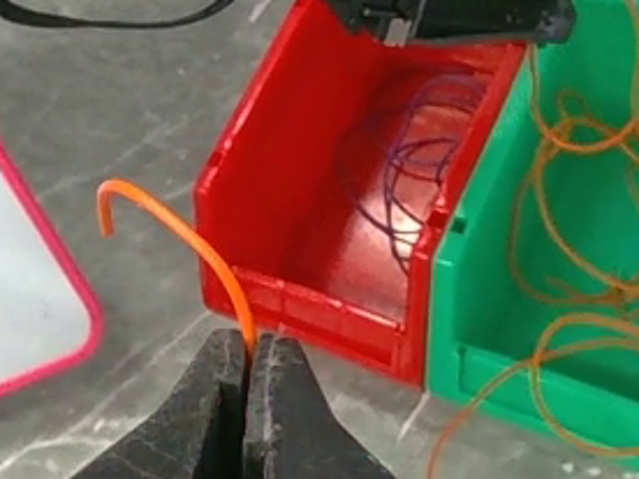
Point (x=325, y=450) lies at roughly 96 millimeters from the camera.
Between point (x=21, y=61) and point (x=531, y=413), the more distant from the lens is point (x=21, y=61).
The depth of point (x=505, y=311) is 447 millimeters.
The estimated depth of point (x=505, y=135) from the camera is 407 millimeters.
